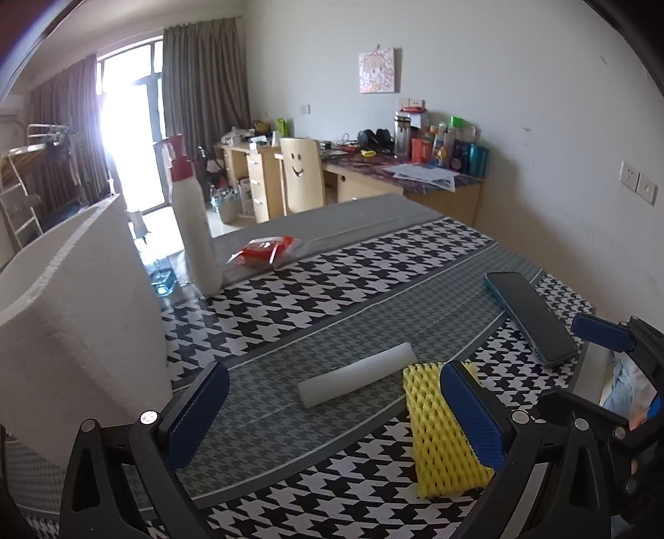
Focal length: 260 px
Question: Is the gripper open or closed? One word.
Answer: Open

Question: Can you measure the spot at (x=357, y=373) to the dark phone at (x=529, y=317) (centimeters)?
Answer: 22.0 cm

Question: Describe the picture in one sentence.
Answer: A gripper reaches over a table with a houndstooth-patterned cover holding a phone, a white cylinder, yellow foam netting, a pump bottle and a large white container, with a cluttered desk and a bright window behind.

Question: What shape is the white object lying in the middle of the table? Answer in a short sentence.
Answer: It is a long, thin cylinder.

